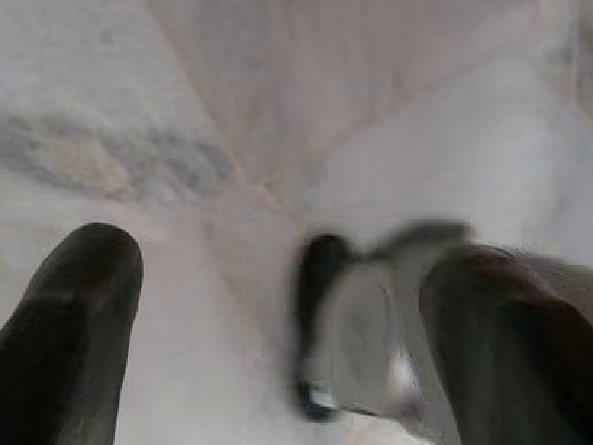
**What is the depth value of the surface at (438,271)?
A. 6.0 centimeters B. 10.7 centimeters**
B

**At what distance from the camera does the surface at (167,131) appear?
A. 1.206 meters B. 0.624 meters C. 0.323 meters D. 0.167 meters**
B

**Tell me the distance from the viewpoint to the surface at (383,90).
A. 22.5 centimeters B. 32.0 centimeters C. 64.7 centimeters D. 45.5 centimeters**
C

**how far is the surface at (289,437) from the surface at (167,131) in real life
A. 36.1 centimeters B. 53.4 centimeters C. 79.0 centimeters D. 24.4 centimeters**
A

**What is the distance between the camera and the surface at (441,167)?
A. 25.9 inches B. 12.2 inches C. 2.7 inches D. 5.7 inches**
A

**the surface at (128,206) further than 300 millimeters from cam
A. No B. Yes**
B

